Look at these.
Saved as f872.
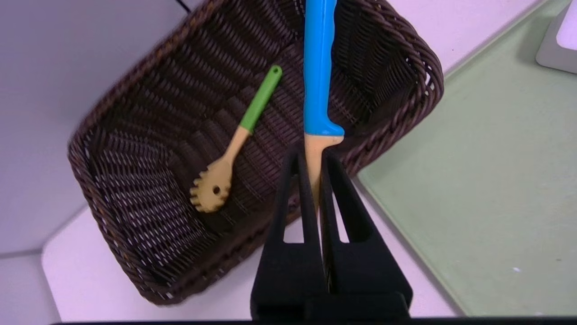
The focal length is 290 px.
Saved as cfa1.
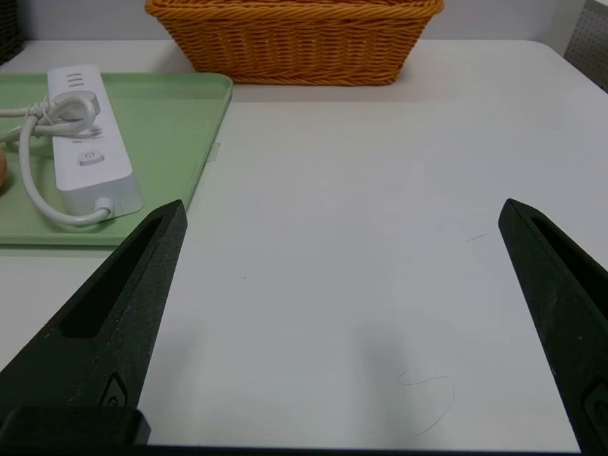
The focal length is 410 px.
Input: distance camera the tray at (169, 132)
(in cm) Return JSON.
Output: {"value_cm": 37.6}
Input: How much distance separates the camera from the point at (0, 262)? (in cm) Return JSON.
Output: {"value_cm": 26.0}
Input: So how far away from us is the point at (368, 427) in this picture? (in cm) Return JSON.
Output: {"value_cm": 18.2}
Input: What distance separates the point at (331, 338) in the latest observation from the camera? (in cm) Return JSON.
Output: {"value_cm": 21.6}
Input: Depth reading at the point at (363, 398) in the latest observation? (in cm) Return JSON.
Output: {"value_cm": 19.2}
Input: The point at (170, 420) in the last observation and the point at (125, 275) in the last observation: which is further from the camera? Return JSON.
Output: {"value": "point at (170, 420) in the last observation"}
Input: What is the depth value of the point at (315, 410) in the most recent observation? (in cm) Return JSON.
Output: {"value_cm": 18.8}
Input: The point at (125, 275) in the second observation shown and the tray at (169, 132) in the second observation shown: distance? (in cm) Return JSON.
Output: {"value_cm": 31.3}
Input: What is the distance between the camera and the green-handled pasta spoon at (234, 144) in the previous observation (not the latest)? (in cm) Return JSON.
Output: {"value_cm": 31.8}
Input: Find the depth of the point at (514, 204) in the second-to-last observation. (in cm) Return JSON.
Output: {"value_cm": 25.4}
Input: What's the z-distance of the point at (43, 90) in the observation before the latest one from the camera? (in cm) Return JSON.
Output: {"value_cm": 24.6}
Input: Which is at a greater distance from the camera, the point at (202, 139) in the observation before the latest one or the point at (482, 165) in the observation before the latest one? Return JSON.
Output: {"value": "point at (202, 139) in the observation before the latest one"}
